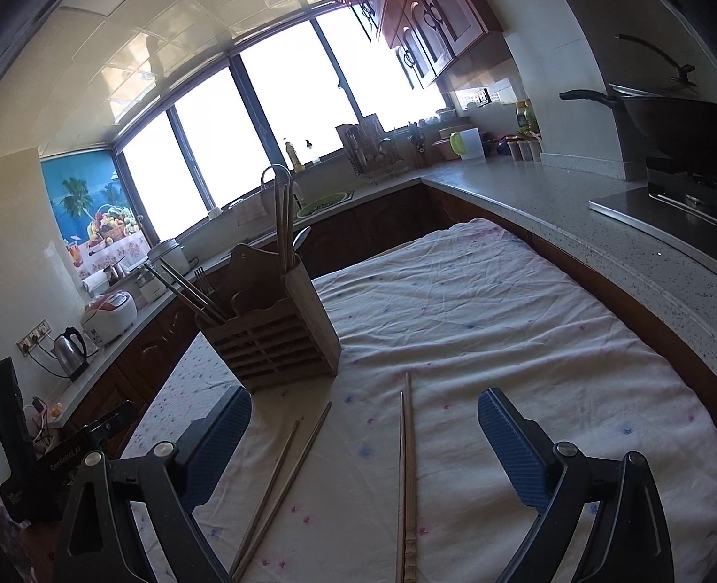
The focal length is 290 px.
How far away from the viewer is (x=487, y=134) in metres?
1.433

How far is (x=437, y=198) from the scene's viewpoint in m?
1.106

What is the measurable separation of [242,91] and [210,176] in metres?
0.717

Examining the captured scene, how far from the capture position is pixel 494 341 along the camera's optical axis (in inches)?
11.21

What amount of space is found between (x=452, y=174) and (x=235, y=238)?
1554 mm

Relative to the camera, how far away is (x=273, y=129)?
71.09 inches

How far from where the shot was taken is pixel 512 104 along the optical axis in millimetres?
999

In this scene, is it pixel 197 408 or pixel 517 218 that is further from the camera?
pixel 517 218

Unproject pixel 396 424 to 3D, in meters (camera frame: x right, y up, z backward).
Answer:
(0.035, -0.123, -0.247)

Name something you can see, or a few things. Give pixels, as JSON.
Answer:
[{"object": "spoon", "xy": [301, 235]}, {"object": "stove", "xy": [660, 225]}]

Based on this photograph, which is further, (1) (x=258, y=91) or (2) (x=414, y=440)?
(1) (x=258, y=91)

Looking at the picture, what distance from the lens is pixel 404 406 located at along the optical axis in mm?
263

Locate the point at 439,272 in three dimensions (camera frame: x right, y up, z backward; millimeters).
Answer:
(135, 33, -471)

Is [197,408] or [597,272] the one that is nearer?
[597,272]

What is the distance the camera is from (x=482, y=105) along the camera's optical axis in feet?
4.264

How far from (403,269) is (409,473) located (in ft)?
1.272

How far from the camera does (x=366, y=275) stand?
1.889ft

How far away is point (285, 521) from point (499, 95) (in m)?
1.664
